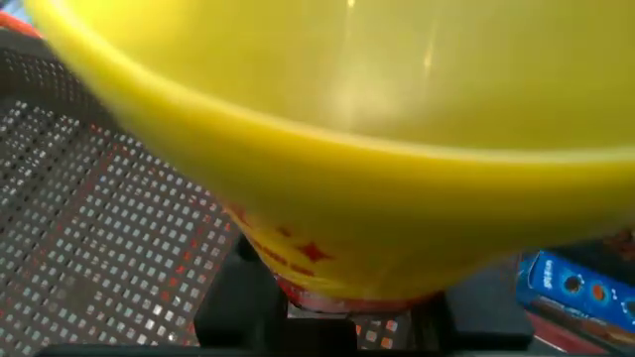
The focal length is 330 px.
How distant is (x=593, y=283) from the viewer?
1.278ft

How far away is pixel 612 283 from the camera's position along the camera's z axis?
0.387 m
